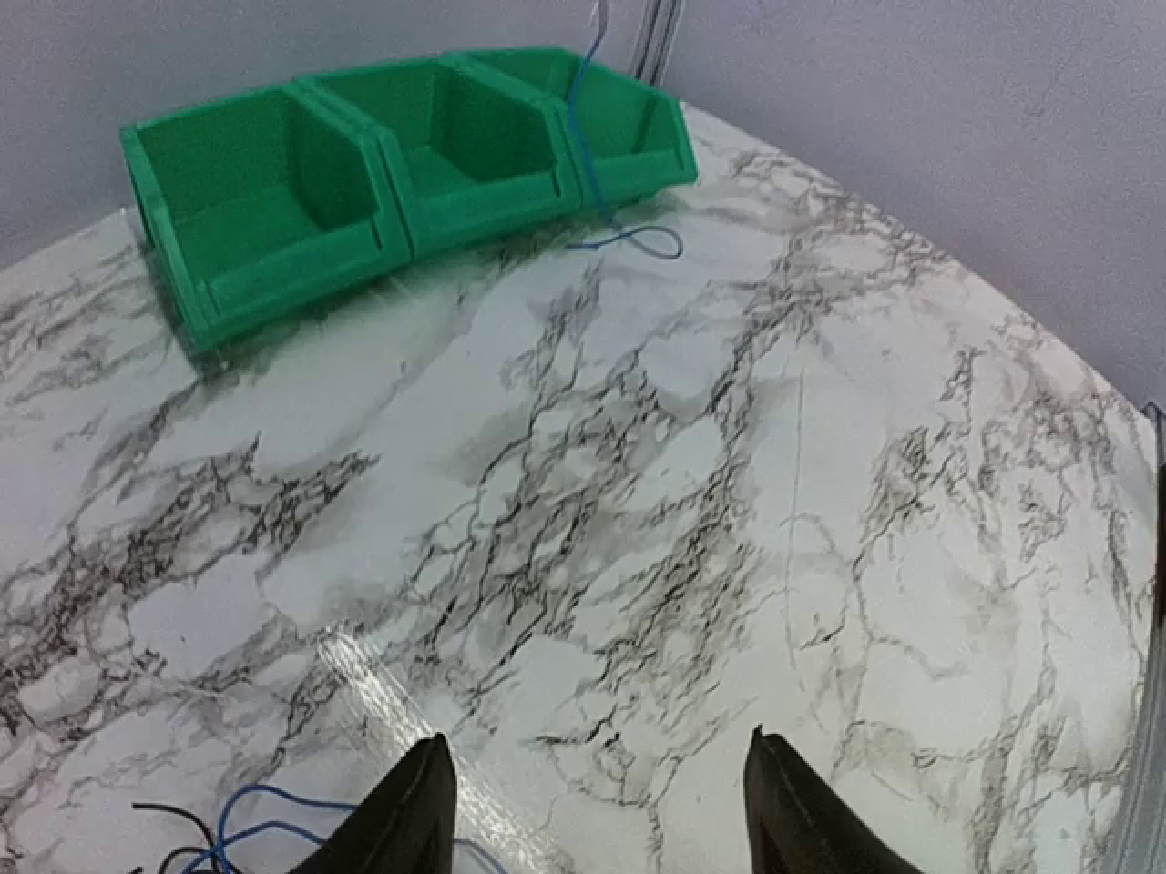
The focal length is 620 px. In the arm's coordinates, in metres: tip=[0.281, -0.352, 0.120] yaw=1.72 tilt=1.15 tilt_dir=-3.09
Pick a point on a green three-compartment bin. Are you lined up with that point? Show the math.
Green three-compartment bin: at (294, 192)
Going straight down, the gripper lands at: (531, 826)
Gap right in the image ≈ -0.191 m
Gap up in the image ≈ 0.354 m
Image right, in the arm's axes = (cos(yaw), sin(yaw)) = (cos(1.72), sin(1.72)) = (-0.149, 0.989)
Image up, in the arm's axes = (-sin(yaw), cos(yaw)) = (-0.989, -0.149)
Move = gap right × image right + gap up × image up = -0.191 × (-0.149, 0.989) + 0.354 × (-0.989, -0.149) = (-0.322, -0.242) m
Target = tip + move = (0.281, -0.352) + (-0.322, -0.242) = (-0.041, -0.594) m
Distance to move = √((-0.322)² + (-0.242)²) = 0.403 m
Lined up (within 0.02 m)? 0.403 ≥ 0.02, so no
